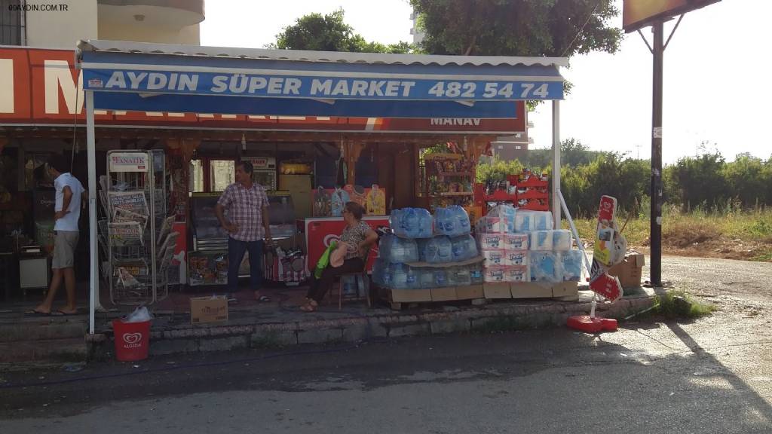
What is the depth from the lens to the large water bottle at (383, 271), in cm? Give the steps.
Opposite edges: (382, 258), (381, 287)
Real size across the view ≈ 38.0 cm
Apparent size = √((382 - 381)² + (287 - 258)²) = 29 px
Focal length ≈ 660 px
Depth = focal length × real size / apparent size = 660 × 38.0 / 29 = 864.8 cm
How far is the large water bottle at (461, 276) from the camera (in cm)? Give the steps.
Opposite edges: (448, 276), (470, 276)
Real size across the view ≈ 28.7 cm
Apparent size = 470 - 448 = 22 px
Depth = focal length × real size / apparent size = 660 × 28.7 / 22 = 861.0 cm
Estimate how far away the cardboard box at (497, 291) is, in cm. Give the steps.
Opposite edges: (483, 291), (510, 290)
Real size across the view ≈ 35.3 cm
Apparent size = √((510 - 483)² + (291 - 290)²) = 27 px
Depth = focal length × real size / apparent size = 660 × 35.3 / 27 = 862.9 cm
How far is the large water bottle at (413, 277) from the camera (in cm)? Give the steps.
Opposite edges: (414, 267), (414, 289)
Real size across the view ≈ 26.8 cm
Apparent size = 289 - 267 = 22 px
Depth = focal length × real size / apparent size = 660 × 26.8 / 22 = 804.0 cm
